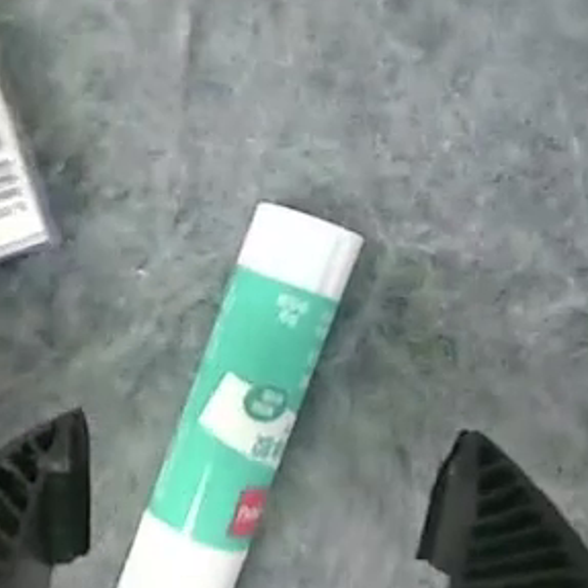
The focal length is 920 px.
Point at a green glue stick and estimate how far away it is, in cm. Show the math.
Pixel: (244, 392)
Opposite edges: (181, 417), (281, 455)
Size in the image = √((281 - 181)² + (455 - 417)²) = 107 px
Real size ≈ 2.0 cm
Distance from the camera = focal length × real size / size in the image = 920 × 2.0 / 107 = 17.2 cm
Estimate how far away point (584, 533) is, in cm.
18.4
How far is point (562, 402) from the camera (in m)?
0.184
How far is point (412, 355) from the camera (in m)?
0.185
